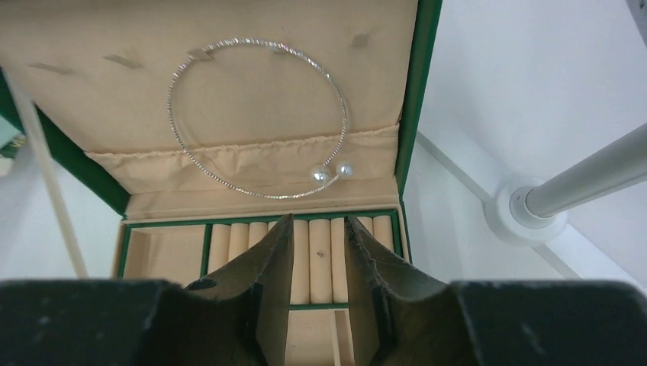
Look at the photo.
Are you pointing at the box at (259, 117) closely enough that the miss is under 0.8 inches? Yes or no? -> No
What is the depth gap between the gripper fingertips and the box, along the approach direction only, in inches? Tell me briefly. -> About 3 inches along the axis.
